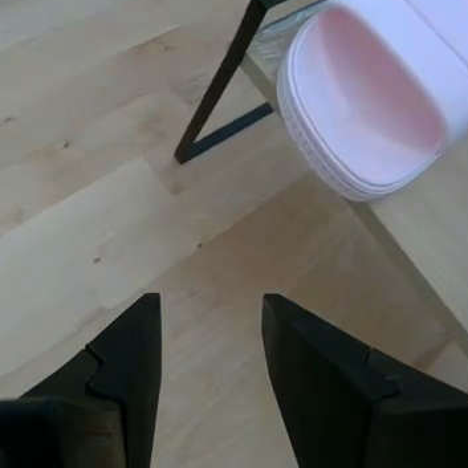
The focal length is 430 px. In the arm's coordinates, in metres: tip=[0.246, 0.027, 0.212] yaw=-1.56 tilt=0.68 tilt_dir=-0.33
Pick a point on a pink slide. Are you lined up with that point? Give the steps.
Pink slide: pixel (406, 58)
Spot straight below the gripper: (109, 340)
Gap right in the picture ≈ 0.107 m
Gap up in the picture ≈ 0.119 m
Picture right, in the arm's axes = (cos(yaw), sin(yaw)) = (cos(-1.56), sin(-1.56)) = (0.011, -1.000)
Picture up, in the arm's axes = (-sin(yaw), cos(yaw)) = (1.000, 0.011)
Move = gap right × picture right + gap up × picture up = 0.107 × (0.011, -1.000) + 0.119 × (1.000, 0.011) = (0.120, -0.106) m
Target = tip + move = (0.246, 0.027) + (0.120, -0.106) = (0.366, -0.079) m
Length of the move = √(0.120² + (-0.106)²) = 0.160 m
Lined up (within 0.02 m)? 0.160 ≥ 0.02, so no
